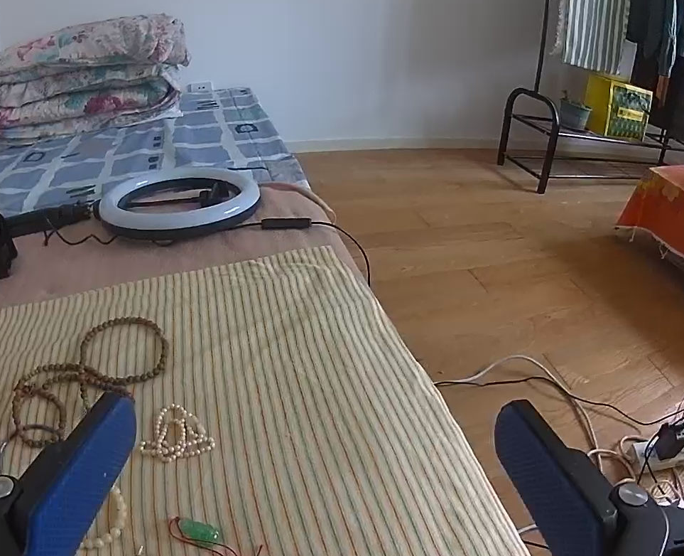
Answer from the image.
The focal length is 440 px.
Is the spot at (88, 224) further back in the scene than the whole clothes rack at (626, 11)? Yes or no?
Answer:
No
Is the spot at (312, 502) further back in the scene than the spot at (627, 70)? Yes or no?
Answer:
No
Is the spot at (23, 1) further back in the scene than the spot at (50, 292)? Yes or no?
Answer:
Yes
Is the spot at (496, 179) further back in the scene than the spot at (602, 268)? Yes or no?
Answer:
Yes
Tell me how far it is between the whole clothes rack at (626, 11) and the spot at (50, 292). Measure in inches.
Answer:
Approx. 89.8 in
